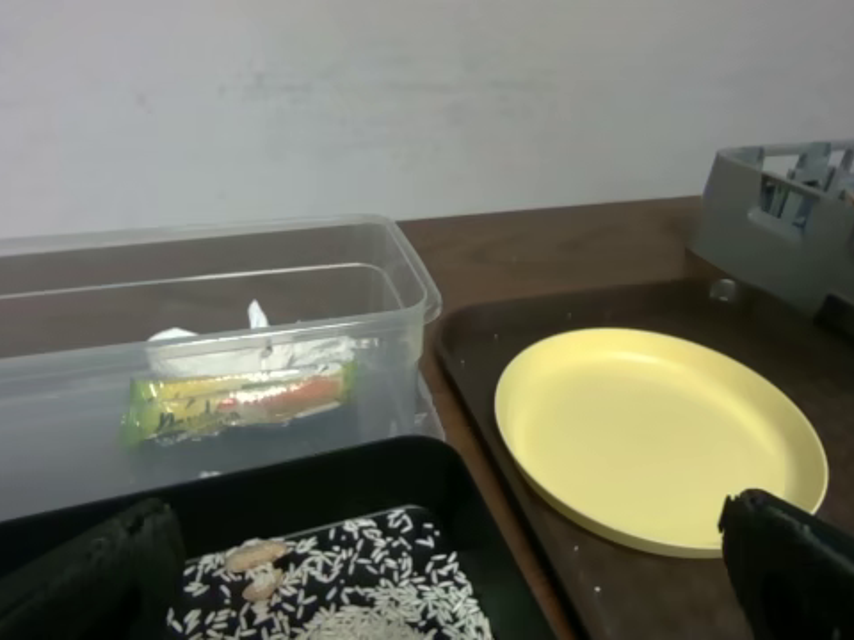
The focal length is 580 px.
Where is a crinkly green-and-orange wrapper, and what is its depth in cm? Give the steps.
Pixel: (184, 408)
Edges: (127, 413), (347, 396)
Apparent span = √((347 − 127)² + (413 − 396)²) = 221 px
Actual span ≈ 9.6 cm
Depth = focal length × actual span ÷ apparent span = 580 × 9.6 ÷ 221 = 25.2 cm
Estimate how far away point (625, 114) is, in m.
0.649
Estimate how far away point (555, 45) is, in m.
0.584
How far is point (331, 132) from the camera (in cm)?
55.5
